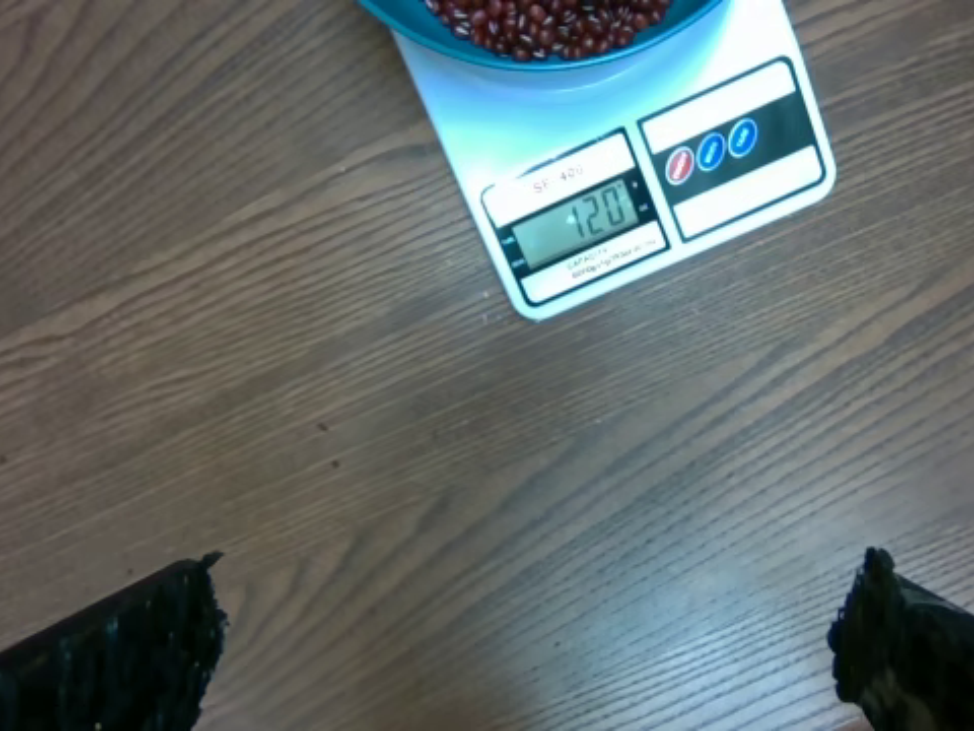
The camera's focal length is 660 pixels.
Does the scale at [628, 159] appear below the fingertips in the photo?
no
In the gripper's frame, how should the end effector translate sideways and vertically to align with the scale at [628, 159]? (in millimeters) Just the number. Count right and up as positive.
[37, 28]
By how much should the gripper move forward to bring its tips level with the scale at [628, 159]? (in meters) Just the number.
0.221
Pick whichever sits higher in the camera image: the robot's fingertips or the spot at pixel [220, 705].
the robot's fingertips
